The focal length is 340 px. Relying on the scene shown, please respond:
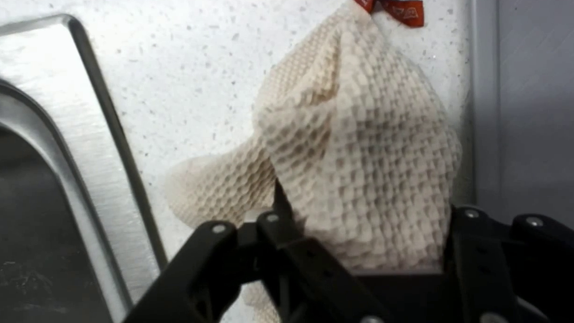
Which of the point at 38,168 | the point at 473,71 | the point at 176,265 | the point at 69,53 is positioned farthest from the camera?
the point at 38,168

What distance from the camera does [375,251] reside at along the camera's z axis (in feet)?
0.371

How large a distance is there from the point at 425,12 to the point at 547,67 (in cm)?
6.8

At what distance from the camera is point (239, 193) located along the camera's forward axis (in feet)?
0.530

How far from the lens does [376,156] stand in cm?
12.2

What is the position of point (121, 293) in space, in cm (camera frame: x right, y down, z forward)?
(-10.5, 8.4, 21.8)

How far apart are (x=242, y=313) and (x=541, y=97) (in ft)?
0.688

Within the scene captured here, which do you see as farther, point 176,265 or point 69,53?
point 69,53

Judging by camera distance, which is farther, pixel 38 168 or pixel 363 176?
pixel 38 168

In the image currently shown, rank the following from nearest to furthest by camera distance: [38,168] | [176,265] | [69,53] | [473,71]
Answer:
[176,265] → [473,71] → [69,53] → [38,168]

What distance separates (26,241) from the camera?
13.85 inches

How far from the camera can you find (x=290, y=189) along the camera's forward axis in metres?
0.129

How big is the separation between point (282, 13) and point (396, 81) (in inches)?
3.03

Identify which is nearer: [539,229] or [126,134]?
[539,229]

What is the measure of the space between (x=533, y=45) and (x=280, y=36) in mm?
128

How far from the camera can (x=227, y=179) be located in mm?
160

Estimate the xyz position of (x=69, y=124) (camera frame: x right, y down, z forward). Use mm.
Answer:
(-122, -21, 192)

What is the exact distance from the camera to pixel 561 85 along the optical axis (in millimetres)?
175

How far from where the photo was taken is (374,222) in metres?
0.116

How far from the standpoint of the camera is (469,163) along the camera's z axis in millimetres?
185

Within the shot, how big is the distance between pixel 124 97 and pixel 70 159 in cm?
4.9

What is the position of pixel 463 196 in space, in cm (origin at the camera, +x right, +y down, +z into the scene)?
(9.9, 2.0, 19.1)

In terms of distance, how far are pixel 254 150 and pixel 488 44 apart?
118 mm
